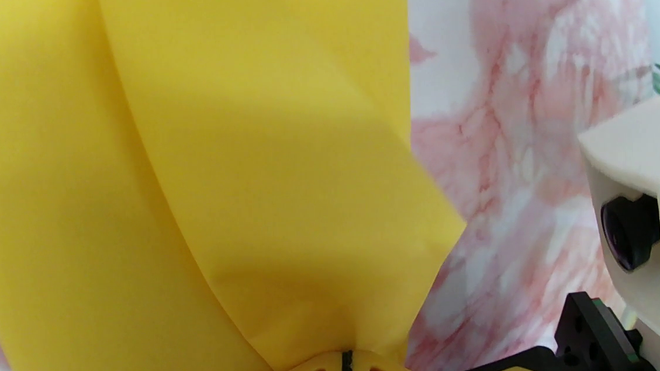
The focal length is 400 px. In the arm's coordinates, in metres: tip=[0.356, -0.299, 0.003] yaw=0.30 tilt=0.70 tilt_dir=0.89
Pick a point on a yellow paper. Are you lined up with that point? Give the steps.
Yellow paper: at (196, 128)
Where the gripper would land if lowered vertically: (323, 354)
Error right in the picture ≈ -0.029 m
Error up in the picture ≈ 0.056 m
Picture right, in the arm's axes = (cos(yaw), sin(yaw)) = (cos(0.30), sin(0.30)) = (0.955, 0.296)
Picture up, in the arm's axes = (-sin(yaw), cos(yaw)) = (-0.296, 0.955)
Move = error right · picture right + error up · picture up = -0.029 · (0.955, 0.296) + 0.056 · (-0.296, 0.955) = (-0.044, 0.045) m
Target = tip + move = (0.356, -0.299) + (-0.044, 0.045) = (0.312, -0.254) m
Length of the move = √((-0.044)² + 0.045²) = 0.063 m
Lined up (within 0.02 m)? 0.063 ≥ 0.02, so no
